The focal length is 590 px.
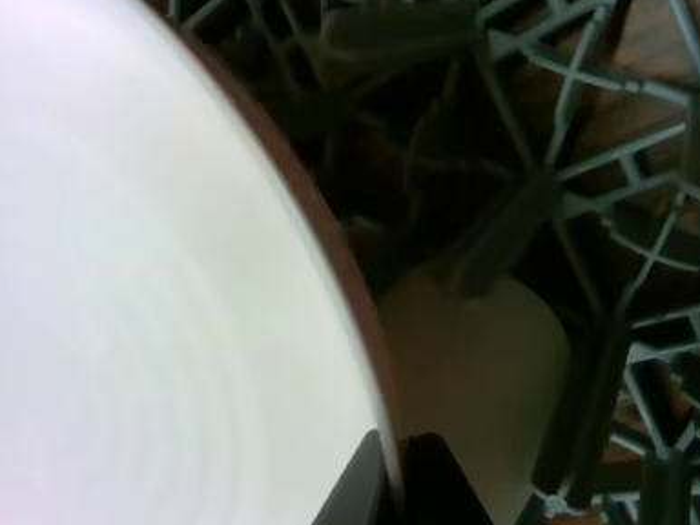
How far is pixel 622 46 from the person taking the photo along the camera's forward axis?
154mm

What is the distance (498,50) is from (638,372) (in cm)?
11.2

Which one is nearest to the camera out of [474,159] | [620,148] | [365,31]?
[365,31]

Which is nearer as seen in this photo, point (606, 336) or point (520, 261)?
point (606, 336)

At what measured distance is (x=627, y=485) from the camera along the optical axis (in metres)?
0.201

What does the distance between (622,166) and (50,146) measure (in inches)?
5.63

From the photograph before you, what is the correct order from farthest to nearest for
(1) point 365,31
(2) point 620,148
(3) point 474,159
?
(3) point 474,159 → (2) point 620,148 → (1) point 365,31

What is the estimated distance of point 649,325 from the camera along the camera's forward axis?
178 mm

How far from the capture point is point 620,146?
0.531 feet

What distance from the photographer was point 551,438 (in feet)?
0.444

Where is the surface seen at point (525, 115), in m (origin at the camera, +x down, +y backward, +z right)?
(-0.044, -0.174, 0.053)

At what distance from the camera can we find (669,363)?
17.5cm

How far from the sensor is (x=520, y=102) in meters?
0.174

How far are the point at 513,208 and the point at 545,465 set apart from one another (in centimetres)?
6.7

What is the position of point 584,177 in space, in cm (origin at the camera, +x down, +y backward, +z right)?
(-2.5, -17.0, 7.0)

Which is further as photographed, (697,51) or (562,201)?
(562,201)

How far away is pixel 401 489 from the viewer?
0.076 meters

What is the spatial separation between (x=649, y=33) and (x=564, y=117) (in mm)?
31

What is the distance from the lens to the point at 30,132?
11.8cm

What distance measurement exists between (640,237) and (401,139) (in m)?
0.082

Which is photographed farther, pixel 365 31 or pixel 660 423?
pixel 660 423

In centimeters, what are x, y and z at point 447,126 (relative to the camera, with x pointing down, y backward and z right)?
(-4.2, -18.2, 3.1)

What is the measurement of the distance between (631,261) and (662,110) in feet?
0.151
